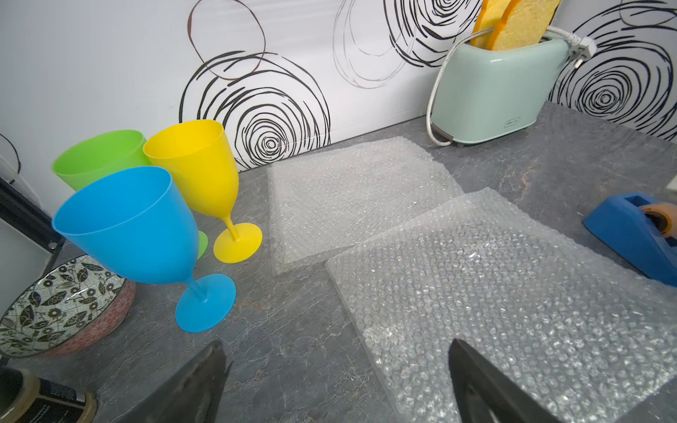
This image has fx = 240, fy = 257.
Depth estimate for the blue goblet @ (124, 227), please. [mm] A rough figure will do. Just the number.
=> 169
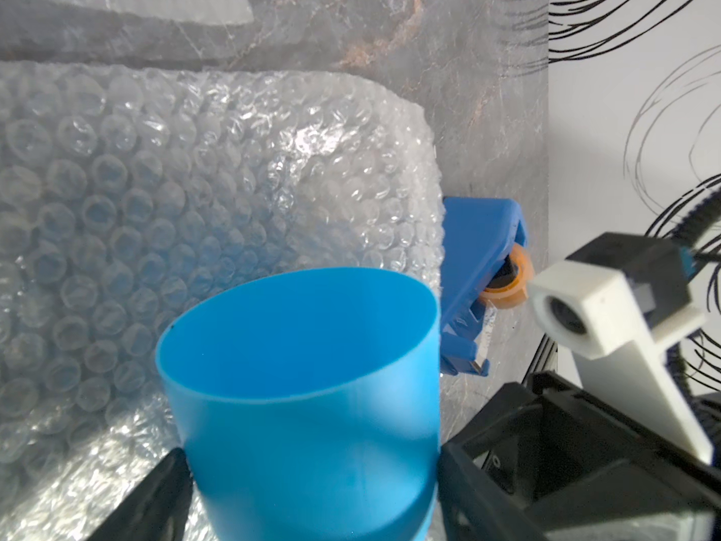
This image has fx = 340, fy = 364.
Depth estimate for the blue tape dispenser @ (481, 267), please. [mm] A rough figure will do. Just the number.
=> 231
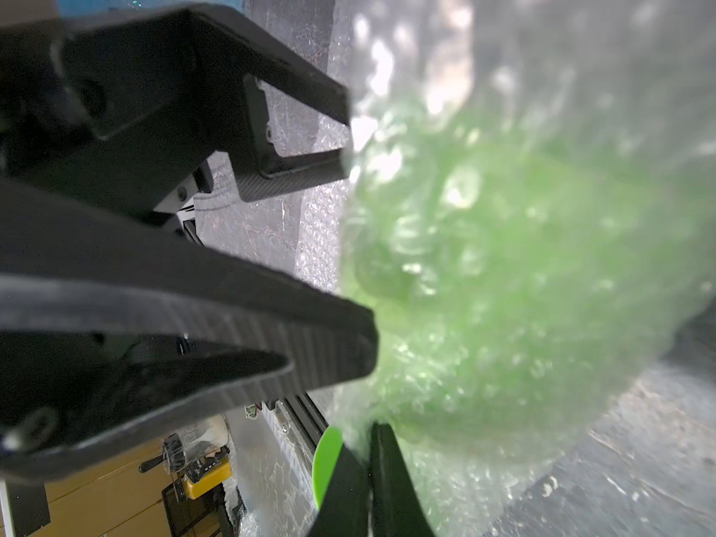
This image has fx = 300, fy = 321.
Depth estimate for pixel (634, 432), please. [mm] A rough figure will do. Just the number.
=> 105
